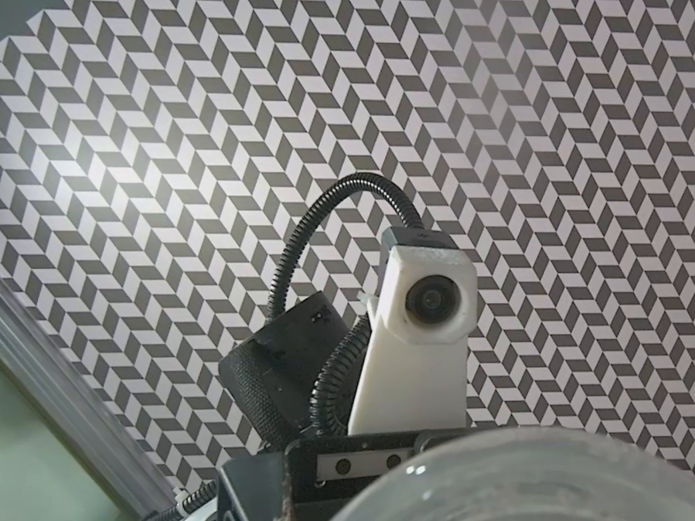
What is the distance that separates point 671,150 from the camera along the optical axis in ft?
1.837

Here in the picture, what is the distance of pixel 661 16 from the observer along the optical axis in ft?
1.790

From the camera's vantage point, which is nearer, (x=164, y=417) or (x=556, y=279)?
(x=556, y=279)

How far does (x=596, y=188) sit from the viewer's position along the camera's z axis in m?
0.586

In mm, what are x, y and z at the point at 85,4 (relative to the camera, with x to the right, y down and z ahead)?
(-270, -259, 682)

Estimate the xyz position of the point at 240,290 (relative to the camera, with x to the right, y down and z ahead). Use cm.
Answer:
(-11.9, 3.6, 69.0)

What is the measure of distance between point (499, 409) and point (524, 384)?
0.045 m

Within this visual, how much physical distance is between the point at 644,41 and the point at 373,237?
0.387 m

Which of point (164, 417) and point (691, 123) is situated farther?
point (164, 417)

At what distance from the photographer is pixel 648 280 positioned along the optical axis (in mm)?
586

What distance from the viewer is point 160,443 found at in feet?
2.428

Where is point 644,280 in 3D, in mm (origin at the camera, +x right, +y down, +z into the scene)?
(374, 23, 587)

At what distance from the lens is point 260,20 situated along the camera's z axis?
0.644 meters

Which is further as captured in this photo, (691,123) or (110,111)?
(110,111)

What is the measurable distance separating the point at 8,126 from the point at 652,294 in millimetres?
784

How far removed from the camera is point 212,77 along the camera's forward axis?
66.3 cm

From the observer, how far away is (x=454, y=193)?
2.042 feet

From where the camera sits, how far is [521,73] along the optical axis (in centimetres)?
58.9

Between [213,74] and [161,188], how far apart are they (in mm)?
138

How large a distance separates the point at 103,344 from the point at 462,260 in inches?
25.17

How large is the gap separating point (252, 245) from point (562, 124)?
0.398 meters
